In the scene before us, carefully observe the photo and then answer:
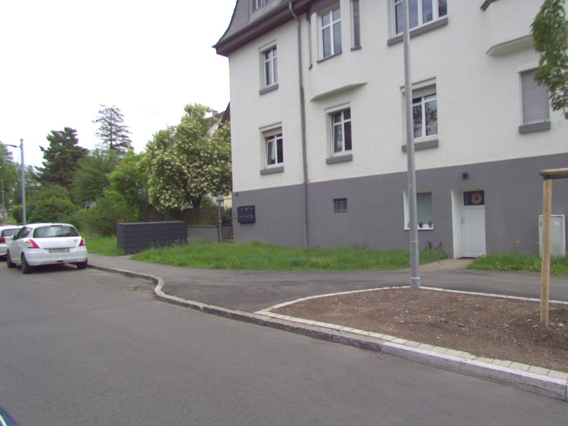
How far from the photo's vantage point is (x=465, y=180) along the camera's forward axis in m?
10.7

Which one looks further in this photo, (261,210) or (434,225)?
(261,210)

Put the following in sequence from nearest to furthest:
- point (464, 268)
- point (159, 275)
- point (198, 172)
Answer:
point (464, 268)
point (159, 275)
point (198, 172)

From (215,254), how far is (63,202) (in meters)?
32.7

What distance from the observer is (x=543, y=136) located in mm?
9222

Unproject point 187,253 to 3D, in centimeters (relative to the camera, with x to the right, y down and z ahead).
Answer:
(-316, 132, 1380)

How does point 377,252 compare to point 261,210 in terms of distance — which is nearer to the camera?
point 377,252

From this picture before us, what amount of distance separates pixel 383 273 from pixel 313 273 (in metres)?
1.62

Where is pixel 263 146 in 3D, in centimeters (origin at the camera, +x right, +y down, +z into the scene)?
(-85, -282, 1771)

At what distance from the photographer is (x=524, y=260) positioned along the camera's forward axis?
28.4 feet

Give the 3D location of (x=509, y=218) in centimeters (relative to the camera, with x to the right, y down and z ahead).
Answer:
(573, 15, 982)

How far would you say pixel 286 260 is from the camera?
11.1 meters

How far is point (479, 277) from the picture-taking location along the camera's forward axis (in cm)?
735

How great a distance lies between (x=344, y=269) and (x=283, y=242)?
7.06 meters

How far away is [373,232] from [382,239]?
379 millimetres

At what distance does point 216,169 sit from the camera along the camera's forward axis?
21.1 meters

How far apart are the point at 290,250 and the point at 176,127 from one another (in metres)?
11.2

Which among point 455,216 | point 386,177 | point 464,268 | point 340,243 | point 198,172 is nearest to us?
point 464,268

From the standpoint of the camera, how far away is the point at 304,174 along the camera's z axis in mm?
15388

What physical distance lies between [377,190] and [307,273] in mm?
4795

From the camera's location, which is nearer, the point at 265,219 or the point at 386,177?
the point at 386,177

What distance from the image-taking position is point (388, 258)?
1018 cm

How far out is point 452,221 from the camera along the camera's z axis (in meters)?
11.0
